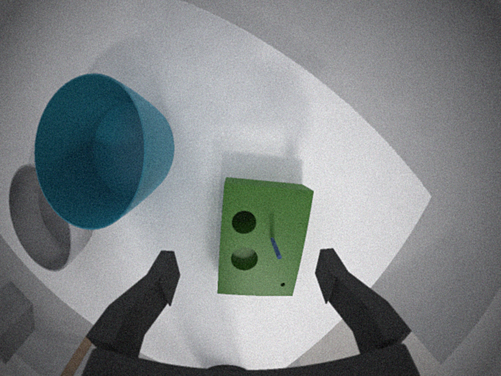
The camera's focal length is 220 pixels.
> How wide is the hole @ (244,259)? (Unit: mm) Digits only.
28
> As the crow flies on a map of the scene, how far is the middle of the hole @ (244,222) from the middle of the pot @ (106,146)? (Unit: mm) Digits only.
149
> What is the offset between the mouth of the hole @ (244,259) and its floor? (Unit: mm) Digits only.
13
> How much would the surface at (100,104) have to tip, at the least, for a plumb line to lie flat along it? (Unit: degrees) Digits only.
5
